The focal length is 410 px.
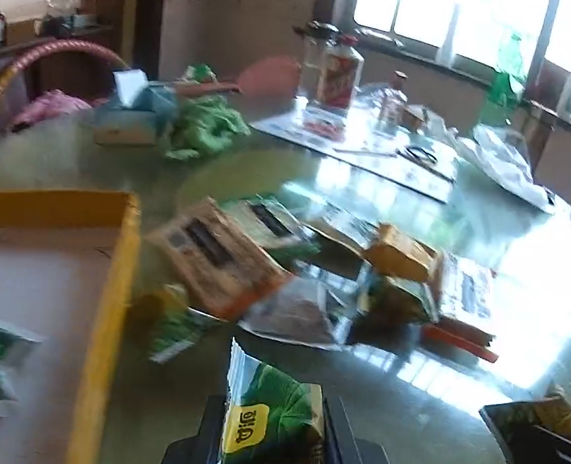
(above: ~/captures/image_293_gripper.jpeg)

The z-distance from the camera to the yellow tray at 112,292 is 21.2 cm.
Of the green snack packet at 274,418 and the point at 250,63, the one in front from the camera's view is the green snack packet at 274,418.
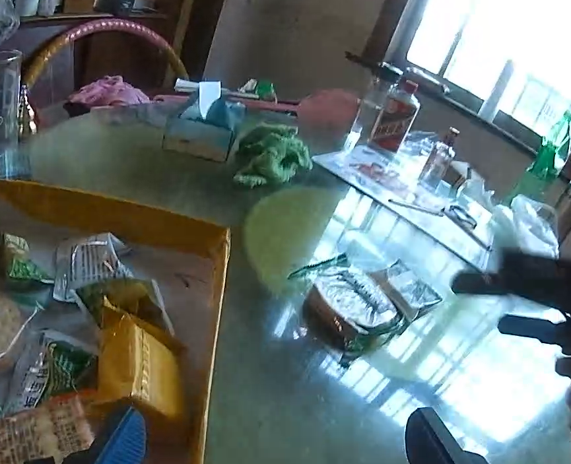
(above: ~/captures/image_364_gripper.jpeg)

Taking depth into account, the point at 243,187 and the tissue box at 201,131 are 8.9 cm apart.
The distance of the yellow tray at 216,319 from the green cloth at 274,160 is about 29.8 cm.
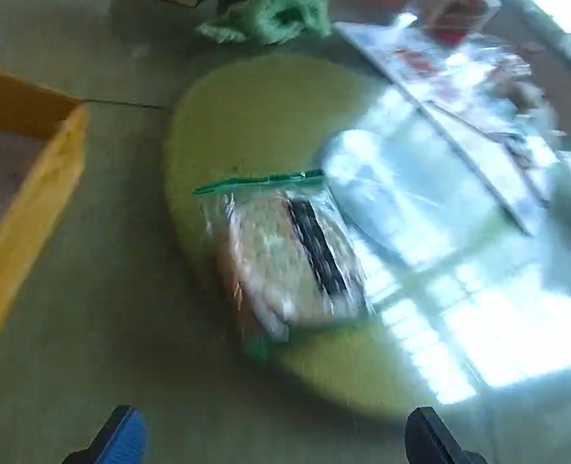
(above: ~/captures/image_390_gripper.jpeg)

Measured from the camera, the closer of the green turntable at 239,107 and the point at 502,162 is the green turntable at 239,107.
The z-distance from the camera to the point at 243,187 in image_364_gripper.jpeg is 48.5 cm.
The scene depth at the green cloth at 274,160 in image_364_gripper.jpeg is 49.8 cm.
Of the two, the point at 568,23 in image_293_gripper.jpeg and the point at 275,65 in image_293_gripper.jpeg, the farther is the point at 568,23 in image_293_gripper.jpeg.
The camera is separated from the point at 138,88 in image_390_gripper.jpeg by 24.6 cm.
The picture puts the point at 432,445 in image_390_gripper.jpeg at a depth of 8.5 cm.
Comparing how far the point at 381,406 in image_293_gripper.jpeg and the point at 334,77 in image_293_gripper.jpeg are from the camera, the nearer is the point at 381,406 in image_293_gripper.jpeg.
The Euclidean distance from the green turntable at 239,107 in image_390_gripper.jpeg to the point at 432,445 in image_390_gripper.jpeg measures 24.1 cm.
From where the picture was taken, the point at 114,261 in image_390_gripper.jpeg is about 19.5 cm away.
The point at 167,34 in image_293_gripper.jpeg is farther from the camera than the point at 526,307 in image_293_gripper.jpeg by 133.1 cm.
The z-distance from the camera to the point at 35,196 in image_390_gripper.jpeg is 12.8 cm.
